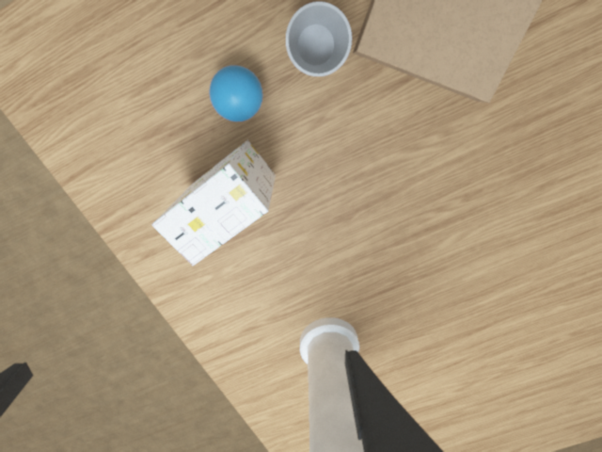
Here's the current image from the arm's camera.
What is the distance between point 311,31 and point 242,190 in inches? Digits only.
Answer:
7.9
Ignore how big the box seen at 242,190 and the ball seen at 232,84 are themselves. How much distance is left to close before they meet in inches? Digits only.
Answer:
1.0
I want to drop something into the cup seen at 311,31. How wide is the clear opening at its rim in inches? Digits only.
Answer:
2.3
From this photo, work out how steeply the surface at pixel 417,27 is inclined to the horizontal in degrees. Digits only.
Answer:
0
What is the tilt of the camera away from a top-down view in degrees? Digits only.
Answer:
23
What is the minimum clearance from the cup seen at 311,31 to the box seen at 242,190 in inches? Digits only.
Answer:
3.9
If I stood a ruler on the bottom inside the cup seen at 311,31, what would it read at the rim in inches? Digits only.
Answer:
2.0
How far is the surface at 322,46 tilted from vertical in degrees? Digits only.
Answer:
90
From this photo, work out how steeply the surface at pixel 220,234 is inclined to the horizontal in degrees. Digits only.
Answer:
0
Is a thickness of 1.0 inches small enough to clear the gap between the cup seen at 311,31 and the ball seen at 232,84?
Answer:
Yes.
